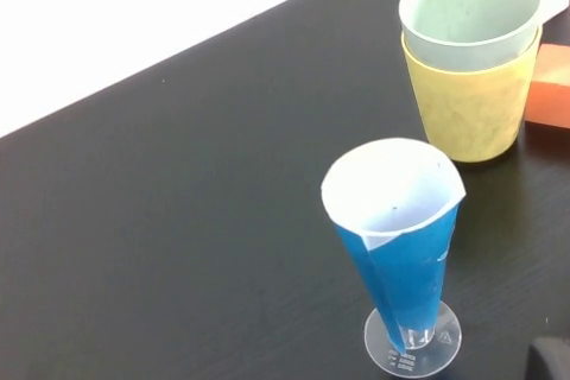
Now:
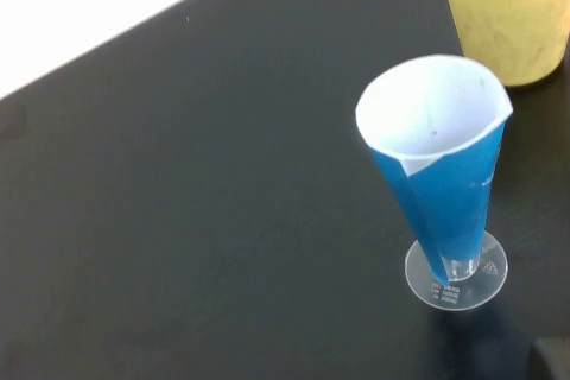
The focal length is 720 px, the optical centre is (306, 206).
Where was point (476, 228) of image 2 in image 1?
[432, 299]
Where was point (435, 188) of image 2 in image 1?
[393, 263]
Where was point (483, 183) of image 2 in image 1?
[439, 259]
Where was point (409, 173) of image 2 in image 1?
[369, 248]
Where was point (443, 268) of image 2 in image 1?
[400, 337]
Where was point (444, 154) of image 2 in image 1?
[403, 233]
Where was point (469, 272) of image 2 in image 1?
[425, 341]
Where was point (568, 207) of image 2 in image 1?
[519, 280]
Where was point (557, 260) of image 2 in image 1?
[508, 331]
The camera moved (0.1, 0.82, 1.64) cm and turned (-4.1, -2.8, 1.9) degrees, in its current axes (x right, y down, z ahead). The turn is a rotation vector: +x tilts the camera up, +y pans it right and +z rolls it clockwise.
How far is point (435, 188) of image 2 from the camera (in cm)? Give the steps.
Same point in image 1: (393, 263)
Lens distortion: small
With the camera's turn undone = (393, 263) rotated by (4.1, 2.8, -1.9) degrees = (430, 208)
Disparity in y = 208 - 188 = 20 px
Pixels from centre = 208 - 206 = 2 px
Depth = (focal length * move down - pixels from centre * move ahead) / disparity = (720 * 0.82 - 2 * 1.64) / 20 = (590.4 - 3.28) / 20 = 587.12 / 20 = 29.4 cm
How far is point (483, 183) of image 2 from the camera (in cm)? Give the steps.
Same point in image 1: (439, 259)
Lens distortion: small
With the camera's turn undone = (439, 259) rotated by (4.1, 2.8, -1.9) degrees = (476, 203)
Disparity in y = 203 - 183 = 20 px
Pixels from centre = 203 - 206 = -3 px
Depth = (focal length * move down - pixels from centre * move ahead) / disparity = (720 * 0.82 - (-3) * 1.64) / 20 = (590.4 - (-4.92)) / 20 = 595.32 / 20 = 29.8 cm
